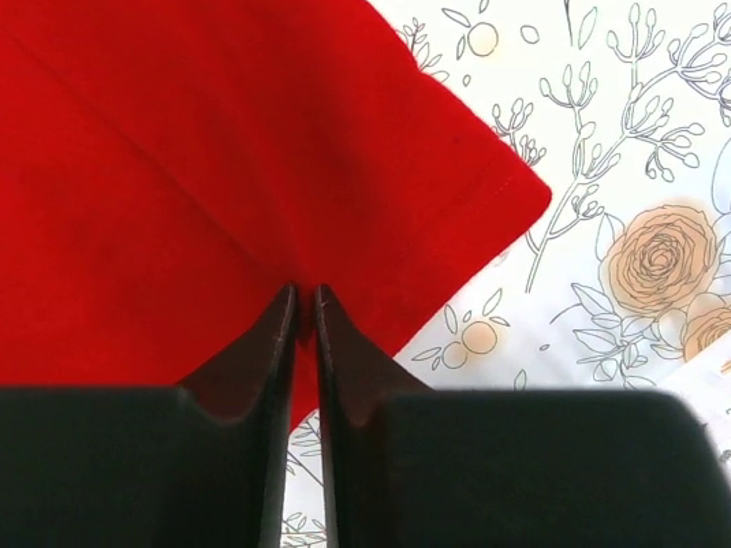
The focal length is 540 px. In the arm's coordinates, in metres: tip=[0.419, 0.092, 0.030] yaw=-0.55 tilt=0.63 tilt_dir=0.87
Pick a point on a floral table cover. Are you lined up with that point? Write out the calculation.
Floral table cover: at (580, 15)
Going straight down, the gripper lands at: (300, 280)
Offset right in the picture ≈ 0.080 m
Offset up in the picture ≈ 0.076 m
Picture right, in the arm's axes = (cos(yaw), sin(yaw)) = (cos(-0.55), sin(-0.55)) = (0.853, -0.523)
Picture up, in the arm's axes = (-sin(yaw), cos(yaw)) = (0.523, 0.853)
Move = offset right × picture right + offset up × picture up = 0.080 × (0.853, -0.523) + 0.076 × (0.523, 0.853) = (0.108, 0.023) m
Goal = tip + move = (0.419, 0.092) + (0.108, 0.023) = (0.527, 0.115) m
Length of the move = √(0.108² + 0.023²) = 0.110 m
Lined up (within 0.02 m)? 0.110 ≥ 0.02, so no
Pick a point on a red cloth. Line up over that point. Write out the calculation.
Red cloth: at (146, 118)
Going straight down, the gripper lands at: (300, 280)
Offset right in the picture ≈ -0.042 m
Offset up in the picture ≈ 0.048 m
Picture right, in the arm's axes = (cos(yaw), sin(yaw)) = (cos(-0.55), sin(-0.55)) = (0.853, -0.523)
Picture up, in the arm's axes = (-sin(yaw), cos(yaw)) = (0.523, 0.853)
Move = offset right × picture right + offset up × picture up = -0.042 × (0.853, -0.523) + 0.048 × (0.523, 0.853) = (-0.011, 0.063) m
Goal = tip + move = (0.419, 0.092) + (-0.011, 0.063) = (0.408, 0.155) m
Length of the move = √((-0.011)² + 0.063²) = 0.064 m
Already lined up (within 0.02 m)? 0.064 ≥ 0.02, so no
